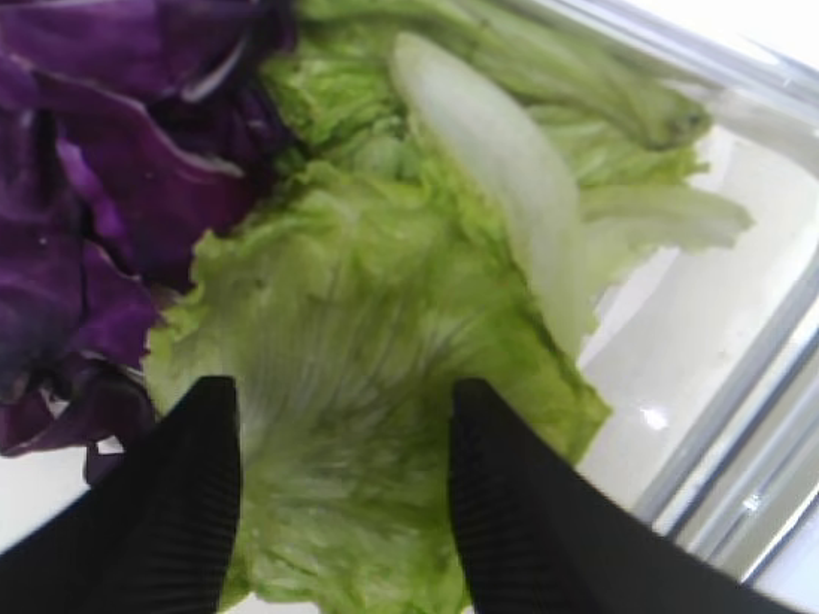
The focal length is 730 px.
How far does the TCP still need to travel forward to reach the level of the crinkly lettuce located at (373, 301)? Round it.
1 cm
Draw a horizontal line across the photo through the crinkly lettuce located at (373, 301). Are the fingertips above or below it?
below
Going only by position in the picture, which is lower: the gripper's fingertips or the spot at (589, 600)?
the spot at (589, 600)
